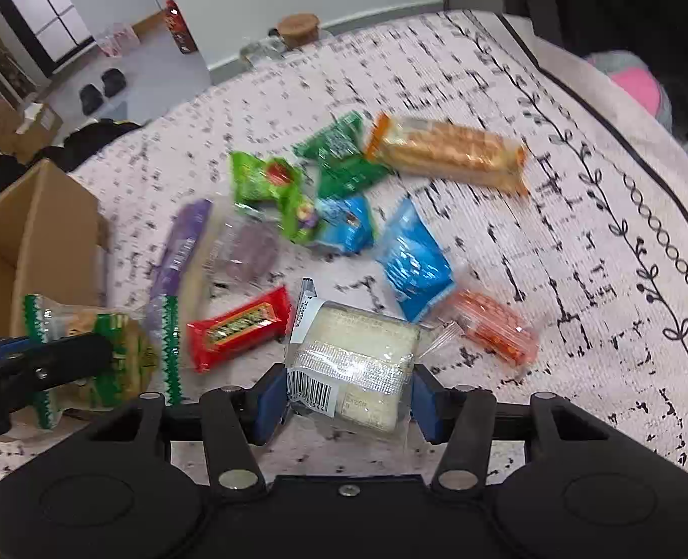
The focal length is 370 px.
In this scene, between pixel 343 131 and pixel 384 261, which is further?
pixel 343 131

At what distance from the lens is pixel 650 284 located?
0.548ft

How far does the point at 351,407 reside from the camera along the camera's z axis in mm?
131

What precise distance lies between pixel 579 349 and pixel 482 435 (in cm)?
14.0

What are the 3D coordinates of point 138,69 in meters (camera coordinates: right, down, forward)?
(-1.035, -1.055, 1.458)

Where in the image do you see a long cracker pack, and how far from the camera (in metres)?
(449, 156), 0.209 metres

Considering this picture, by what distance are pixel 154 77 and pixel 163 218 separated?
1542mm

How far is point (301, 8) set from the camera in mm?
1052

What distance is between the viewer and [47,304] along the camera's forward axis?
0.130 m

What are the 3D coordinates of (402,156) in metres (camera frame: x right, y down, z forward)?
(0.036, -0.075, 0.219)

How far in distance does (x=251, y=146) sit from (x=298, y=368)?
0.719 feet

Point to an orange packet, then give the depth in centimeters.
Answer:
[494, 327], 17.6 centimeters

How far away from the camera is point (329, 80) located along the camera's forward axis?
308 millimetres

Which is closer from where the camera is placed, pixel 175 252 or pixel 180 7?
pixel 175 252

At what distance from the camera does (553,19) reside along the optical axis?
22.1cm

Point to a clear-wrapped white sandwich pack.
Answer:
(356,357)

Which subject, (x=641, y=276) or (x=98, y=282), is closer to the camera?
(x=641, y=276)

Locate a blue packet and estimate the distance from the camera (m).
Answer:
(414,262), 0.193 m

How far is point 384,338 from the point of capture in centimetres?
13.9

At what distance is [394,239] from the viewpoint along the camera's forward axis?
0.662 ft

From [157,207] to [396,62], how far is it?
25.1cm

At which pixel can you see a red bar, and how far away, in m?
[238, 327], 0.212 m
